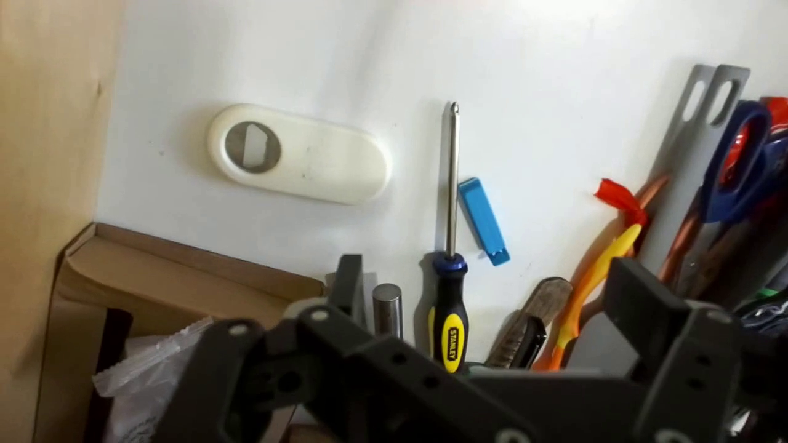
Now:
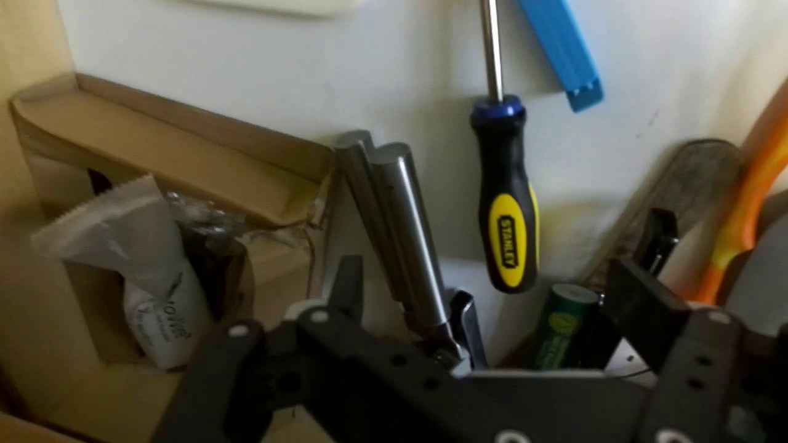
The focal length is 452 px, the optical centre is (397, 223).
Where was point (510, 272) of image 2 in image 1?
[451, 363]
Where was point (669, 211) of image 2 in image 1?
[538, 318]
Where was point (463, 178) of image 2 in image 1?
[416, 300]
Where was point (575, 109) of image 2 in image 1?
[494, 264]
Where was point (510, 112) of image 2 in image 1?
[459, 266]
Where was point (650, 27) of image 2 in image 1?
[528, 222]
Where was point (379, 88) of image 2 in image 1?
[369, 244]
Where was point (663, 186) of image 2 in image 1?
[533, 303]
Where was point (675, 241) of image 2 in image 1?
[544, 336]
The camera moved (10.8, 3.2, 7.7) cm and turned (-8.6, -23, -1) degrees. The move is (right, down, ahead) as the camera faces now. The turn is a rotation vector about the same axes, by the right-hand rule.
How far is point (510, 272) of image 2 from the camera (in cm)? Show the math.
Match in image 1: (451, 363)
Lens distortion: small
With the camera's turn undone = (451, 363) rotated by (8.6, 23, 1) degrees = (648, 307)
Parallax in x = 648 - 510 = 138 px
Pixels from centre = 648 - 397 = 251 px
Depth = (focal length * move right - pixels from centre * move ahead) / parallax = (452 * 10.8 - 251 * 7.7) / 138 = (4881.6 - 1932.7) / 138 = 2948.9 / 138 = 21.4 cm
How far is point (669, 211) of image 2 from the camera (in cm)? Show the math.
Match in image 1: (538, 318)
Lens distortion: small
With the camera's turn undone = (538, 318) rotated by (8.6, 23, 1) degrees = (772, 267)
Parallax in x = 772 - 669 = 103 px
Pixels from centre = 772 - 397 = 375 px
Depth = (focal length * move right - pixels from centre * move ahead) / parallax = (452 * 10.8 - 375 * 7.7) / 103 = (4881.6 - 2887.5) / 103 = 1994.1 / 103 = 19.4 cm
